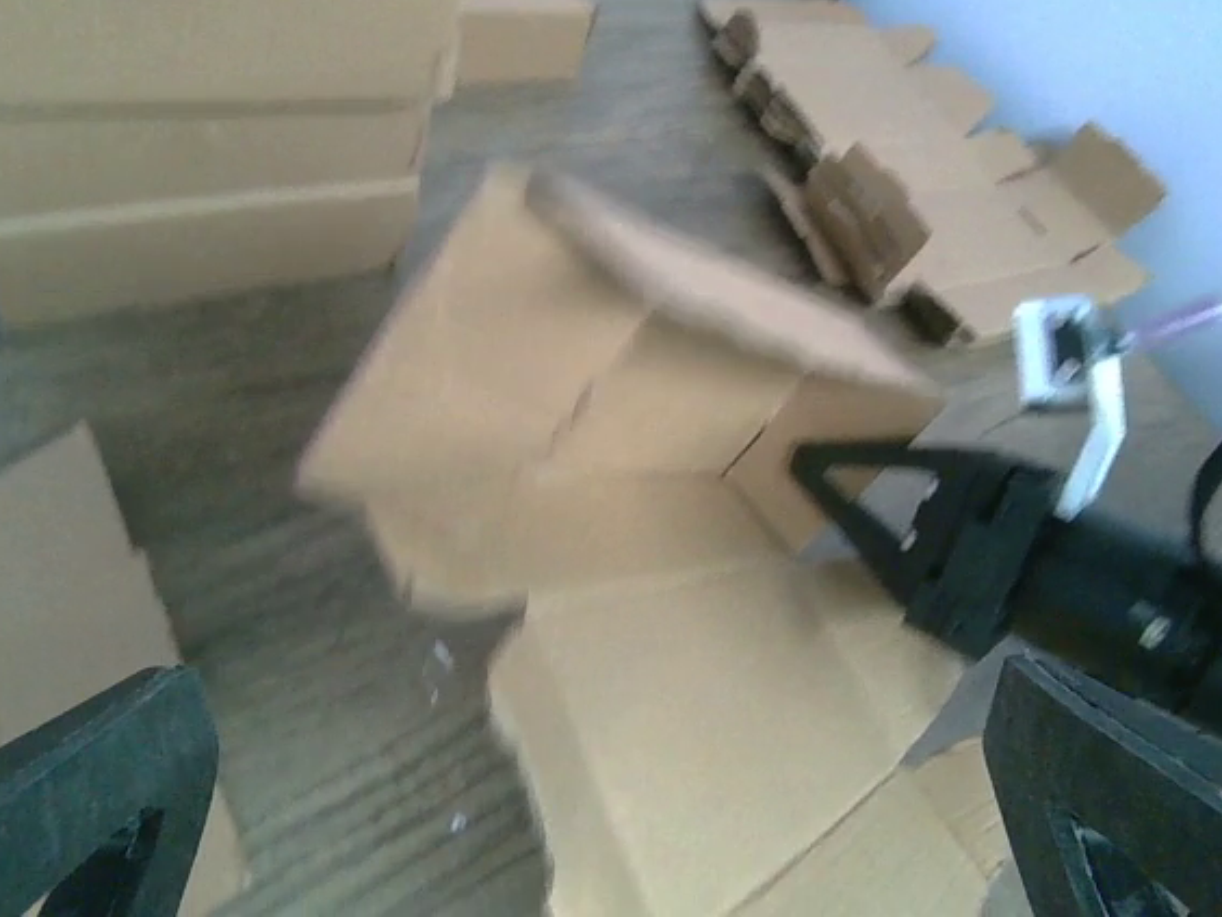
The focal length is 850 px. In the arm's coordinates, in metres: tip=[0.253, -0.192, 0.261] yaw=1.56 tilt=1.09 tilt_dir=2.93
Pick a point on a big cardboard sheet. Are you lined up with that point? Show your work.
Big cardboard sheet: at (11, 163)
Going straight down, the gripper lands at: (347, 906)
Error right in the picture ≈ -0.160 m
Error up in the picture ≈ 0.213 m
Picture right, in the arm's axes = (cos(yaw), sin(yaw)) = (cos(1.56), sin(1.56)) = (0.011, 1.000)
Picture up, in the arm's axes = (-sin(yaw), cos(yaw)) = (-1.000, 0.011)
Move = error right × picture right + error up × picture up = -0.160 × (0.011, 1.000) + 0.213 × (-1.000, 0.011) = (-0.215, -0.158) m
Goal = tip + move = (0.253, -0.192) + (-0.215, -0.158) = (0.038, -0.350) m
Length of the move = √((-0.215)² + (-0.158)²) = 0.267 m
Lined up (within 0.02 m)? 0.267 ≥ 0.02, so no
